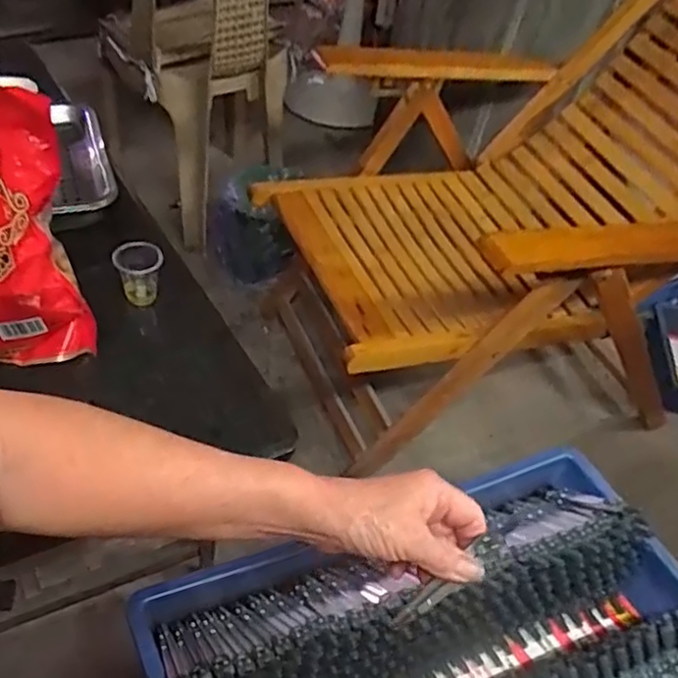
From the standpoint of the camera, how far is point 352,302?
107.5cm

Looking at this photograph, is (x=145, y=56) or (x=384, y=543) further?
(x=145, y=56)

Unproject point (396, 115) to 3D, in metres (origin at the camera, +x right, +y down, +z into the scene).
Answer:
(0.082, -0.360, 1.248)

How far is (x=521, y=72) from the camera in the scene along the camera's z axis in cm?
131.1

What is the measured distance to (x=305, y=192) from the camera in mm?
1239

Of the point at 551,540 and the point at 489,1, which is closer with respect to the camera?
the point at 551,540

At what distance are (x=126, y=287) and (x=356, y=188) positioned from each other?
660mm

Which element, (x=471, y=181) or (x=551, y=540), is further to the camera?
(x=471, y=181)

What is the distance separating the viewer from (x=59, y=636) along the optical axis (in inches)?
34.44

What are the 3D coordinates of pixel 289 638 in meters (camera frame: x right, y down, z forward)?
(-0.035, 0.211, 0.422)

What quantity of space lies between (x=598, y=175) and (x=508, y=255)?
66.8 cm

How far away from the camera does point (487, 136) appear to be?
1.468 metres

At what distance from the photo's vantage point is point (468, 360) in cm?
106.3

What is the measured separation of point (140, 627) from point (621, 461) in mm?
1195

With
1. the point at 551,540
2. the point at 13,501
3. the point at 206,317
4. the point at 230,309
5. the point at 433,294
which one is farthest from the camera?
the point at 230,309

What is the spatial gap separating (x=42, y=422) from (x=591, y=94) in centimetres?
126.2

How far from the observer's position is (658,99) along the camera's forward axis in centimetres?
131.0

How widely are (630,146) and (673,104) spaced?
0.292ft

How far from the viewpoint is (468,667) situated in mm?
511

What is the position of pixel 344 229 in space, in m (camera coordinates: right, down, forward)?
(-0.004, -0.177, 1.240)

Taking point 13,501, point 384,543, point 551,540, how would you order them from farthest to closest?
point 551,540
point 384,543
point 13,501

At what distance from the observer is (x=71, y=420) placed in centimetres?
32.2

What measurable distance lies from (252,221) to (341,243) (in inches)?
12.01
